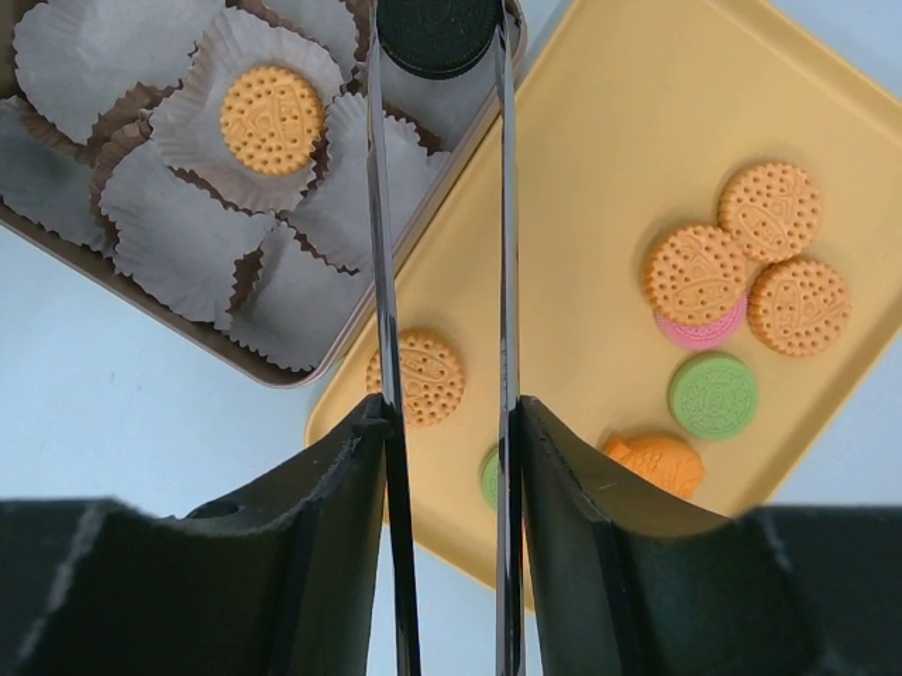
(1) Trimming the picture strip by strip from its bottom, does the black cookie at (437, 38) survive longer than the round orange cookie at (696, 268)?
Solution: yes
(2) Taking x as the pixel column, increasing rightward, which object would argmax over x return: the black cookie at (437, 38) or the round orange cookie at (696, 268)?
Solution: the round orange cookie
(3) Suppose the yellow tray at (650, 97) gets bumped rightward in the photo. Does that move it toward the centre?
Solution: no
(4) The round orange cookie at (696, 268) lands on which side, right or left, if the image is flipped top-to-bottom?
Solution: right
